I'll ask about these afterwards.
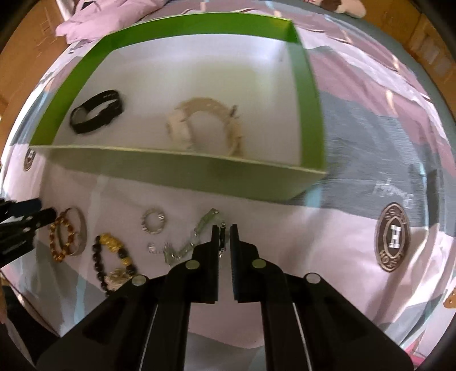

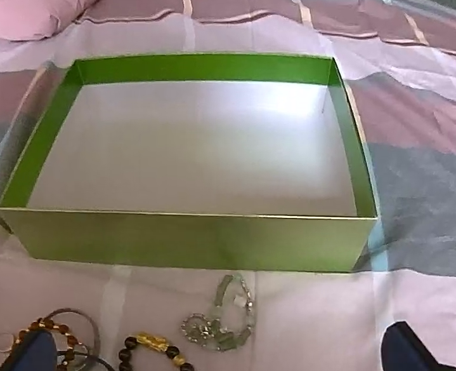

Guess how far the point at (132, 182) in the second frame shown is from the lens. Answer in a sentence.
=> By my estimate, the point at (132, 182) in the second frame shown is 362 mm from the camera.
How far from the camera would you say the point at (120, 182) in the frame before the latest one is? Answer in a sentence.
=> The estimated depth of the point at (120, 182) in the frame before the latest one from the camera is 153 mm.
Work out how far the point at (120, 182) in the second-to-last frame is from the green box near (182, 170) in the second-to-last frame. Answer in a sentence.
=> The 3D distance between the point at (120, 182) in the second-to-last frame and the green box near (182, 170) in the second-to-last frame comes to 94 mm.
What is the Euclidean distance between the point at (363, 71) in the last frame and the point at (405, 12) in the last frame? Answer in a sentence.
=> The vector from the point at (363, 71) in the last frame to the point at (405, 12) in the last frame has a length of 294 mm.
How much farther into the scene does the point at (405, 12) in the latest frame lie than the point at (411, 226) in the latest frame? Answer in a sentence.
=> The distance from the camera to the point at (405, 12) in the latest frame minus the distance to the point at (411, 226) in the latest frame comes out to 307 mm.
